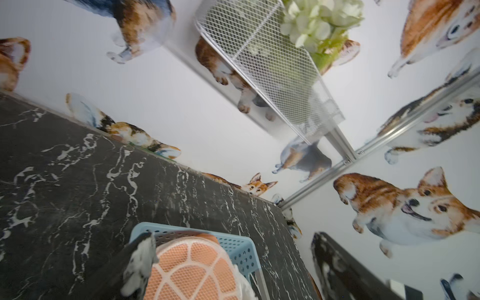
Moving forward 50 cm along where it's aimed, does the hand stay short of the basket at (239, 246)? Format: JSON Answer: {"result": false}
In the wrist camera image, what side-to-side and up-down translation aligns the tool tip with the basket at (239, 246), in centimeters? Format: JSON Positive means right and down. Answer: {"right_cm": 1.1, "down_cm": 31.9}
